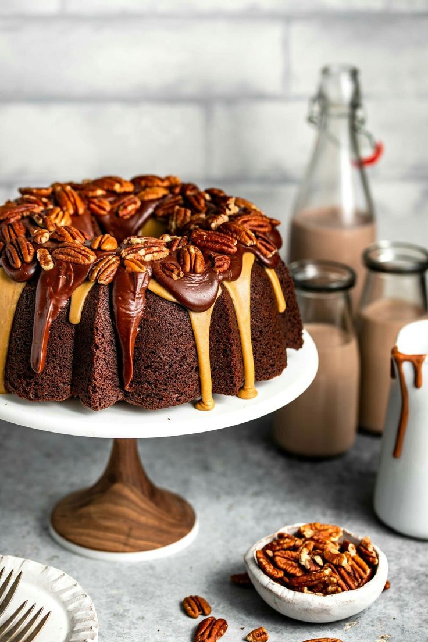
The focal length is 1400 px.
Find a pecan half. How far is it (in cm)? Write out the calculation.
Location: (144, 248)
Opposite edges: (124, 248), (168, 250)
Apparent span = √((168 - 124)² + (250 - 248)²) = 44 px
True span ≈ 3.2 cm
Distance = focal length · true span / apparent span = 1400 · 3.2 / 44 = 101.8 cm
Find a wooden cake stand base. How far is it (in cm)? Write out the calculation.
Location: (124, 513)
Opposite edges: (52, 513), (194, 514)
Apparent span = √((194 - 52)² + (514 - 513)²) = 142 px
True span ≈ 11.4 cm
Distance = focal length · true span / apparent span = 1400 · 11.4 / 142 = 112.4 cm
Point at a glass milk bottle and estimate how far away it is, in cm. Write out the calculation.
Location: (335, 180)
Opposite edges: (341, 65), (353, 303)
Apparent span = √((353 - 341)² + (303 - 65)²) = 238 px
True span ≈ 22.5 cm
Distance = focal length · true span / apparent span = 1400 · 22.5 / 238 = 132.4 cm
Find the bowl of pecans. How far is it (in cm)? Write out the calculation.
Location: (317, 572)
Opposite edges: (245, 564), (386, 577)
Apparent span = √((386 - 245)² + (577 - 564)²) = 142 px
True span ≈ 10.2 cm
Distance = focal length · true span / apparent span = 1400 · 10.2 / 142 = 100.6 cm
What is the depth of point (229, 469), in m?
1.23
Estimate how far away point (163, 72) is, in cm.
142.4
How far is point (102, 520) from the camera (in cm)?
111.3
